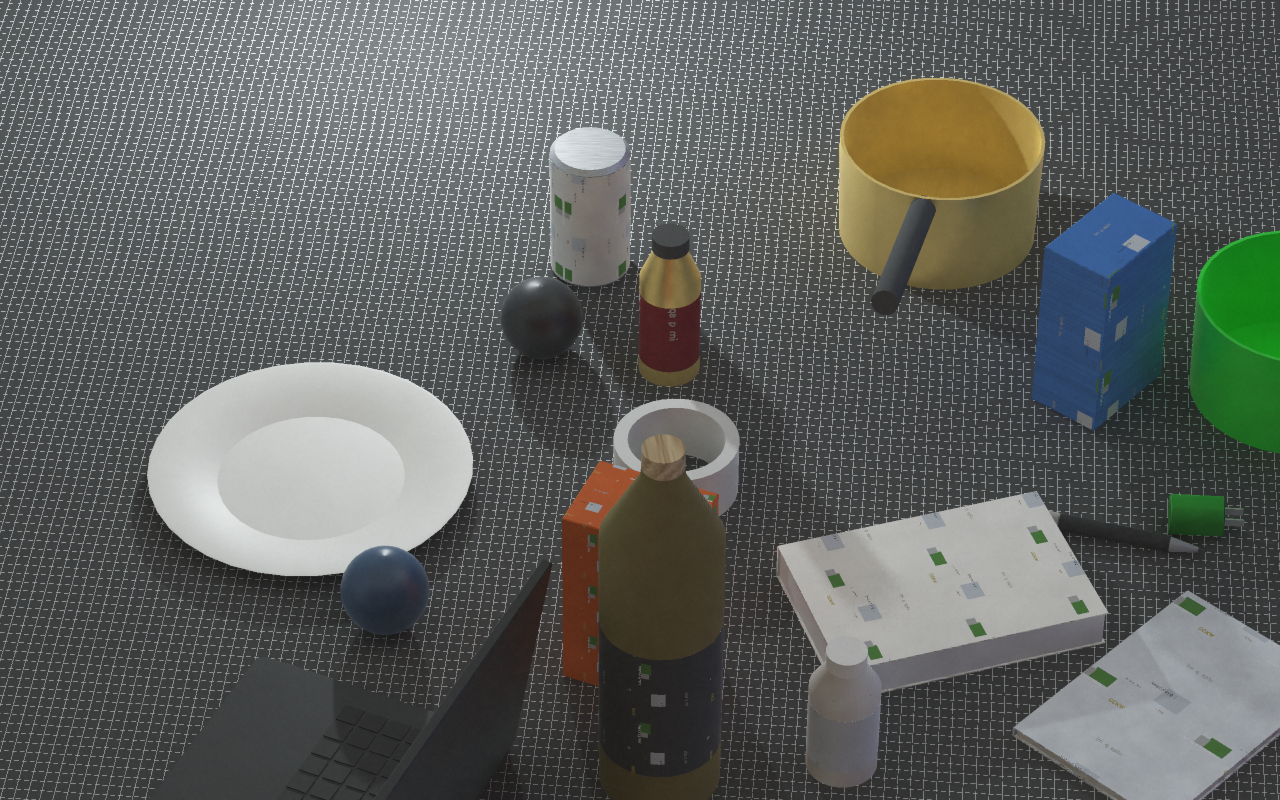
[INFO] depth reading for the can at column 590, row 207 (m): 3.42
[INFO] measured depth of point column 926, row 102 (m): 3.56
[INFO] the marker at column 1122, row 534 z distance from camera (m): 3.23
